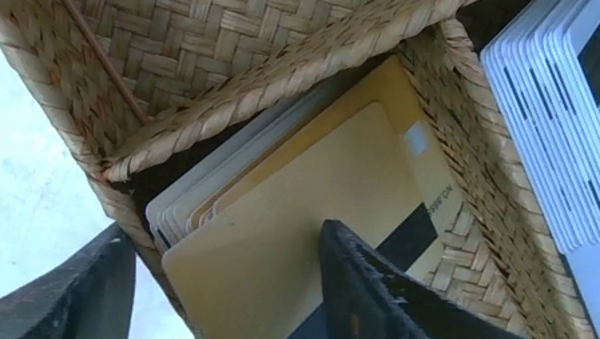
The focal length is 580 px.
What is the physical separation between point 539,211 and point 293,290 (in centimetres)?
6.1

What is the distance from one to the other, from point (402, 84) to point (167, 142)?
0.076m

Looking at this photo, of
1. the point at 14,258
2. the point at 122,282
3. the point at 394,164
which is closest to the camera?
the point at 122,282

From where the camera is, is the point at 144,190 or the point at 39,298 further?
the point at 144,190

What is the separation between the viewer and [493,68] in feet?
0.425

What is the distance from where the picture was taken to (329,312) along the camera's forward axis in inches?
5.14

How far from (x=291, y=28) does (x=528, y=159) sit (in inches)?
3.17

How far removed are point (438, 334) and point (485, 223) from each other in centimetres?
12.5

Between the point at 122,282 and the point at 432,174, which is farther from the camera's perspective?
the point at 432,174

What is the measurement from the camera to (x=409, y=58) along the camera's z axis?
0.176 metres

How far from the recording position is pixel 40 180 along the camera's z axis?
0.189 m

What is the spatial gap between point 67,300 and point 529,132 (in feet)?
0.339

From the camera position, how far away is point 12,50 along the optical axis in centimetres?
11.5

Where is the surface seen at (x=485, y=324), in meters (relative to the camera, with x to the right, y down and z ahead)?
(0.027, 0.023, 0.089)

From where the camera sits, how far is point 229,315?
134 mm

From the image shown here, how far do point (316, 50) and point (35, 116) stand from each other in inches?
3.94

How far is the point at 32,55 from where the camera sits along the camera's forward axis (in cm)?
12.0

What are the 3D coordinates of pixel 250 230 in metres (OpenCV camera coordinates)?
(-0.012, 0.014, 0.136)

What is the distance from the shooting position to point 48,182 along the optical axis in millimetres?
189

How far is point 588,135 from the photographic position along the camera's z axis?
0.439ft

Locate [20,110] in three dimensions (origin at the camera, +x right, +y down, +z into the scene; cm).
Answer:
(-9.2, -2.0, 18.1)

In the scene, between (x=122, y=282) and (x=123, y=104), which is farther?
(x=123, y=104)

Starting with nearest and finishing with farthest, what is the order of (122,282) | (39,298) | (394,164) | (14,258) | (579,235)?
(39,298)
(122,282)
(579,235)
(394,164)
(14,258)
